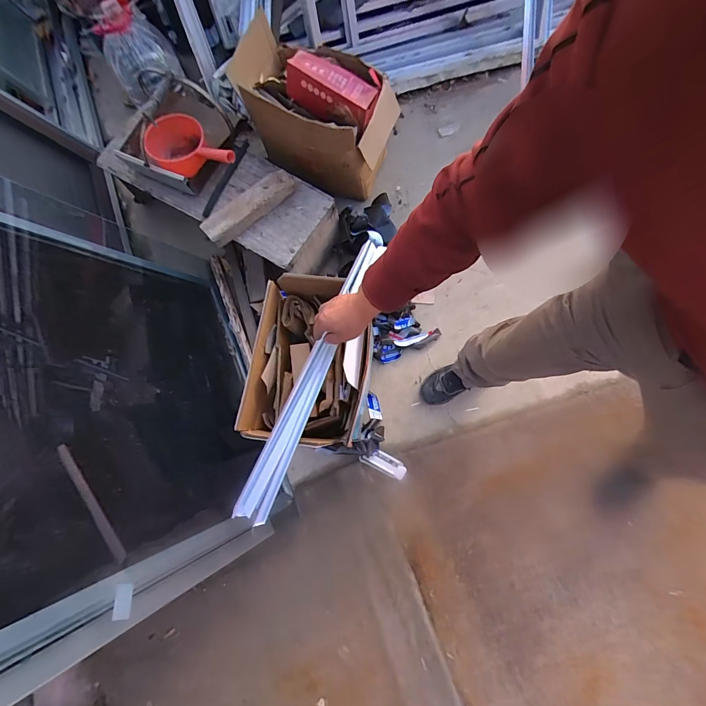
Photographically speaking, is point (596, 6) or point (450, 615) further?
point (450, 615)

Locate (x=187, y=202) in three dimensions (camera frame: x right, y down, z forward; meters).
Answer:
(-0.539, -0.492, 1.161)

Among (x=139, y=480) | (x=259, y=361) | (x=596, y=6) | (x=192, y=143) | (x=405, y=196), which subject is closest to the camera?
(x=596, y=6)

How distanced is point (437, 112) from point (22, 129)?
4.873 ft

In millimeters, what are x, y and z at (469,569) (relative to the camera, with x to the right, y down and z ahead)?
(350, 650, 1068)

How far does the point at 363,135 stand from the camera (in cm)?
103.1

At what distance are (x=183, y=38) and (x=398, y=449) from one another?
6.557 ft

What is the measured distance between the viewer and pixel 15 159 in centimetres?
119.2

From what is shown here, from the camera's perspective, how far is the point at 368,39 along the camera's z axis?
1.50 m

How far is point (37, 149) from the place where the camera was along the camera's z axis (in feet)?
4.00

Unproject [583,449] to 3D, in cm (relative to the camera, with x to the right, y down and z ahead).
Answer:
(70.8, 29.6, 109.5)

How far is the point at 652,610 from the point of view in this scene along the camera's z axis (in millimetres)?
1019

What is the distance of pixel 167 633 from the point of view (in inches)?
41.00

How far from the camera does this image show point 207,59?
5.427 ft

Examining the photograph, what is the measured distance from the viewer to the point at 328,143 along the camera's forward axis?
1.03m

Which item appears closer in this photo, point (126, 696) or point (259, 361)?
point (259, 361)

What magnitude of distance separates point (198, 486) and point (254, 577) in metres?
0.33

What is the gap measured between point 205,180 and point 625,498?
1.70 m

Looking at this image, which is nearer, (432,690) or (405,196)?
(432,690)

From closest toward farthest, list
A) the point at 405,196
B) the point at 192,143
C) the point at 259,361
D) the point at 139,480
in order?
the point at 259,361
the point at 139,480
the point at 192,143
the point at 405,196

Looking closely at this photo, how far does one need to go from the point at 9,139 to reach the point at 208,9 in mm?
1009

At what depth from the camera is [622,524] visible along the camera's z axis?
105.7cm

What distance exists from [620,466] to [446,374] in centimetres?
57.8
